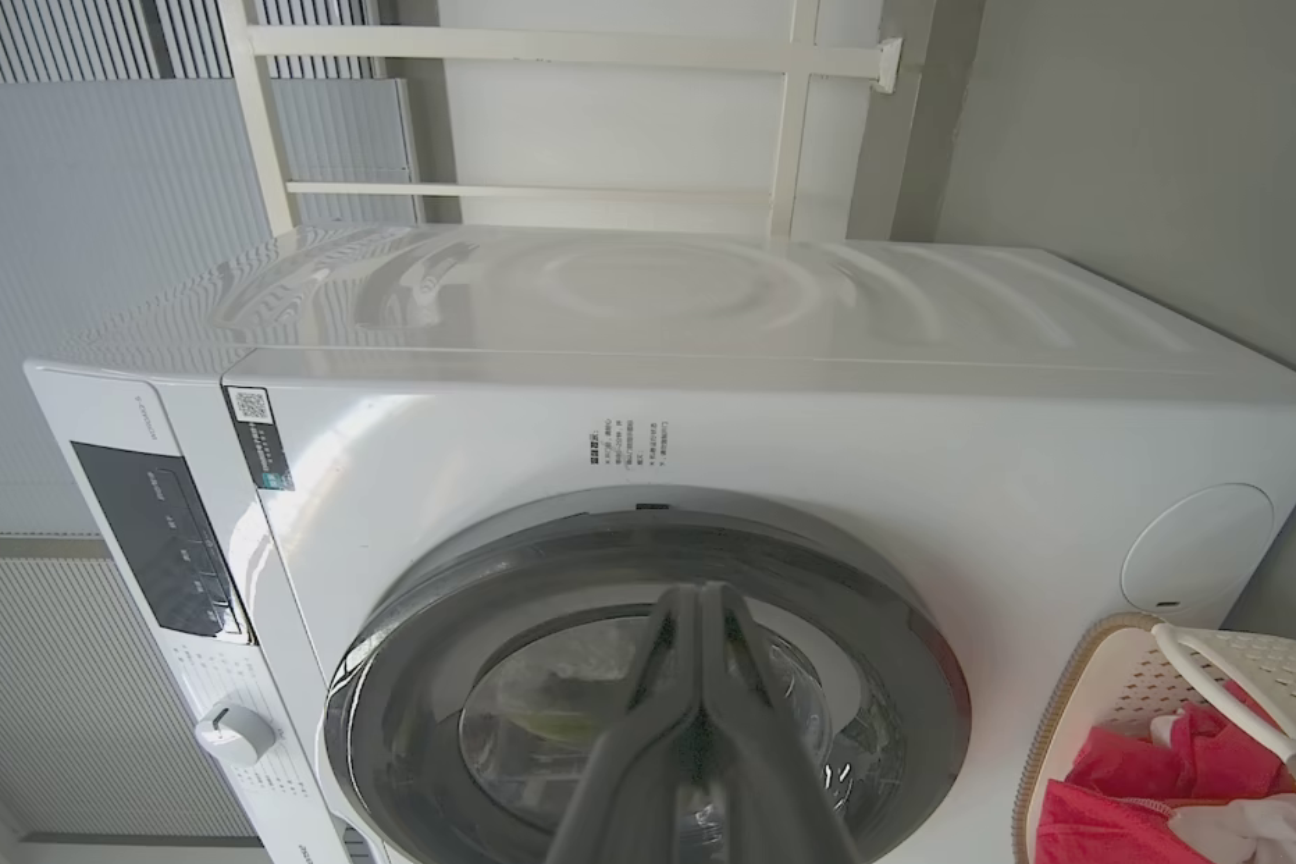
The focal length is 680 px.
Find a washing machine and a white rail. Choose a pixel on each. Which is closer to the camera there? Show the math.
Washing machine: pixel (435, 434), depth ≈ 37.1 cm
White rail: pixel (794, 59), depth ≈ 90.2 cm
Comparison: 37.1 < 90.2
Closer to the camera: washing machine
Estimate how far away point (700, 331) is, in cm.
42.9
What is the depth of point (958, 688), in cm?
43.1
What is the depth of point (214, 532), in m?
0.411
